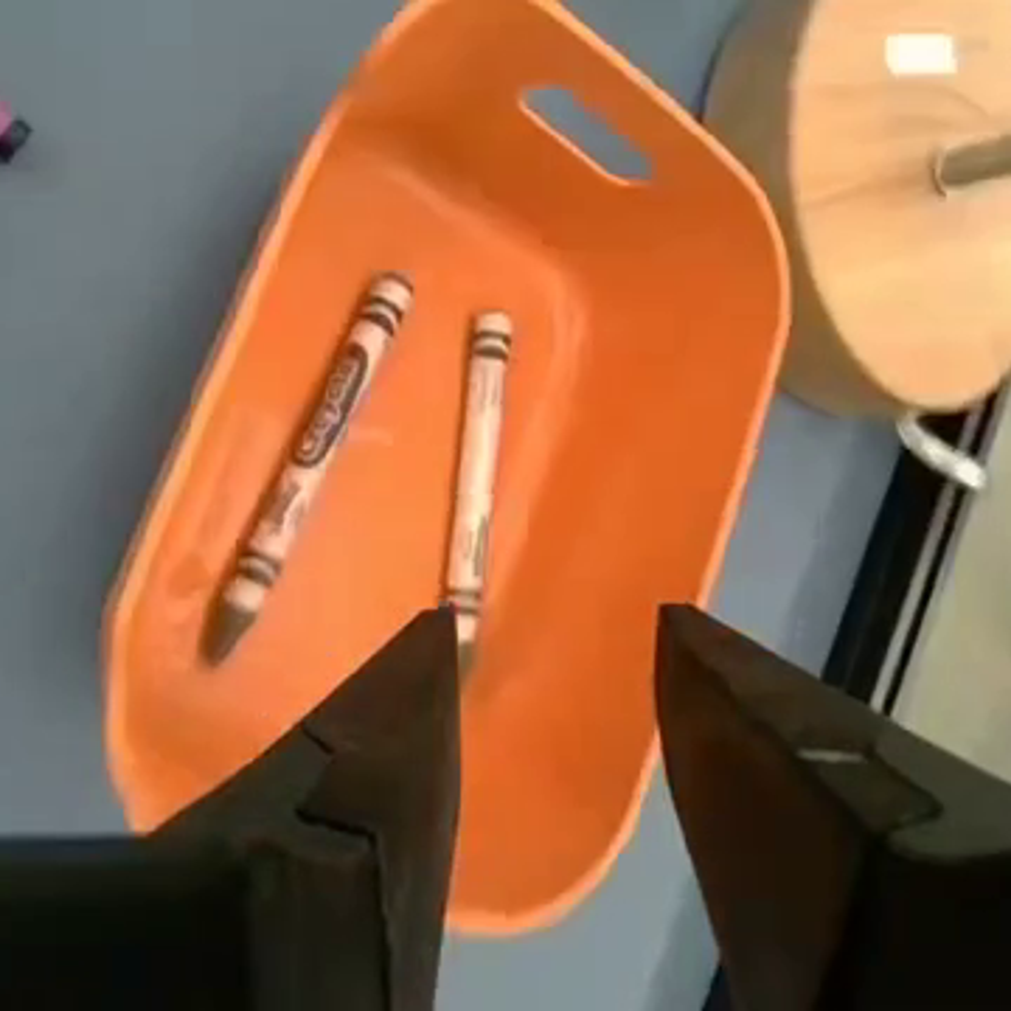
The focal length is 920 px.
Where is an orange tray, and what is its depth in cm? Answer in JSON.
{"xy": [445, 192], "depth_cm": 20.9}
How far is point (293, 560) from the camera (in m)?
0.199
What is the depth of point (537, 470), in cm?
22.9
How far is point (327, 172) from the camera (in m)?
0.195
